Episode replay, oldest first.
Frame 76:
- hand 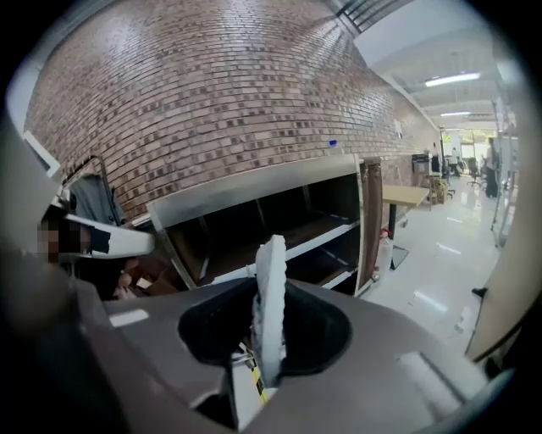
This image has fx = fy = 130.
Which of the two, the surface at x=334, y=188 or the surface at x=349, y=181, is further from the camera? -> the surface at x=334, y=188
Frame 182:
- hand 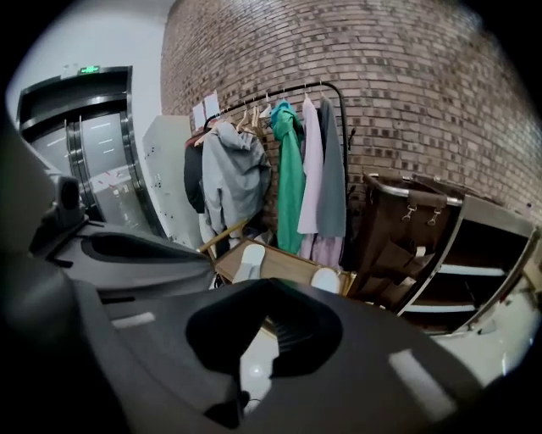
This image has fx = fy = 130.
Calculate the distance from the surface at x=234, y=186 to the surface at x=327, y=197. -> about 24.3 in
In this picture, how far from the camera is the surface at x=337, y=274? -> about 20.5 in
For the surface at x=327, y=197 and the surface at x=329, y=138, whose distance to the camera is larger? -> the surface at x=327, y=197
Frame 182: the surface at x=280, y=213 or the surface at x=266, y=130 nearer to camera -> the surface at x=280, y=213
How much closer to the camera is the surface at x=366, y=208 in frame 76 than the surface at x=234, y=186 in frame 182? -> 11.9 in
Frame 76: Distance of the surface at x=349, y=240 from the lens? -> about 24.7 in
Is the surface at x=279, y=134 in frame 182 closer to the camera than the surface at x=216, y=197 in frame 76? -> no
